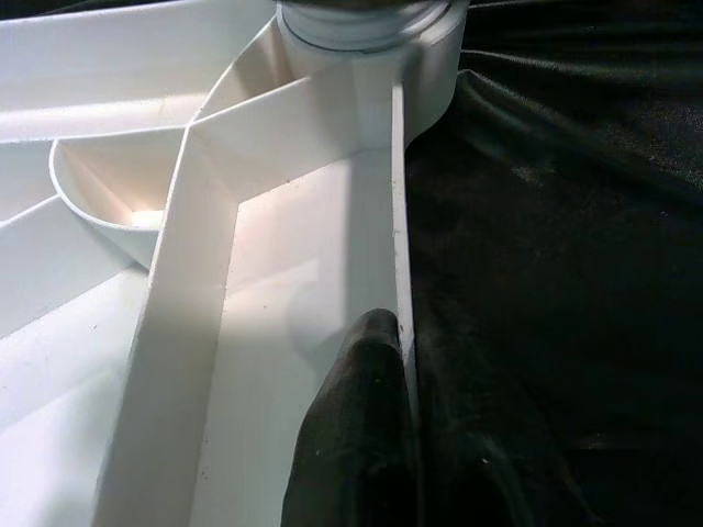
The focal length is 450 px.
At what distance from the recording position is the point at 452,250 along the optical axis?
14.2 cm

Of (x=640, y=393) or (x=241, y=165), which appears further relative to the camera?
(x=241, y=165)

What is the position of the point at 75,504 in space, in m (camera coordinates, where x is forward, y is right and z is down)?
(0.119, -0.074, 0.064)

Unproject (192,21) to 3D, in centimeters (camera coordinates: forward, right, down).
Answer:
(18.3, -6.7, -10.0)

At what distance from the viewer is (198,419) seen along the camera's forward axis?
0.407ft

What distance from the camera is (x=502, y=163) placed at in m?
0.16

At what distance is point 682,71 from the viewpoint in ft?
0.53

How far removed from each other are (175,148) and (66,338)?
0.251 ft

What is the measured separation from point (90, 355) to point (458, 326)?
0.13m

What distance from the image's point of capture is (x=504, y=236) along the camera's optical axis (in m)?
0.14

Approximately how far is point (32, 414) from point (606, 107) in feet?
0.72

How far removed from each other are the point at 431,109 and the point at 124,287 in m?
0.12

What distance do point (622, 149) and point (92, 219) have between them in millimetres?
176

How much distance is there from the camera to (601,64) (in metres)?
0.17

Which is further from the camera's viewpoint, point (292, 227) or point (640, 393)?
point (292, 227)

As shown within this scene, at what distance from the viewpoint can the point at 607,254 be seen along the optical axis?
5.38 inches

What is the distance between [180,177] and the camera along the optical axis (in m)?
0.14

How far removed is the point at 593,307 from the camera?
12.9 cm

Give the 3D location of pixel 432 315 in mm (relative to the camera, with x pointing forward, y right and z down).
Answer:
(82, 14, 10)

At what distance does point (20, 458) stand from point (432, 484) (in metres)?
0.13
